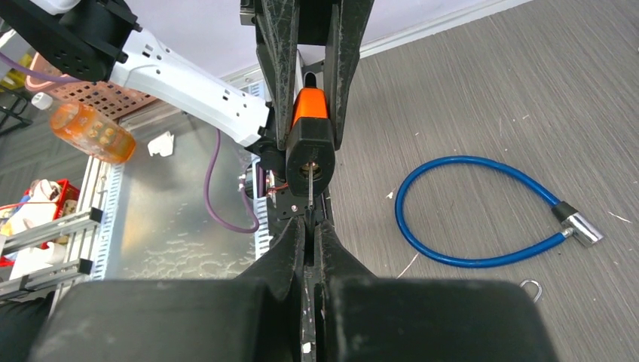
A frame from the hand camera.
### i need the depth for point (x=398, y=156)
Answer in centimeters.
about 55.4 centimeters

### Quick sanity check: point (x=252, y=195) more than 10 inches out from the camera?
yes

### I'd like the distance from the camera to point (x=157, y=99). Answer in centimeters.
about 83.7 centimeters

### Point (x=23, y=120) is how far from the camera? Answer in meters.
about 2.685 meters

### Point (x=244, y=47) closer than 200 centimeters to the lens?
yes

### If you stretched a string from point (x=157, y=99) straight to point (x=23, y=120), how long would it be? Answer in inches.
about 108.6 inches

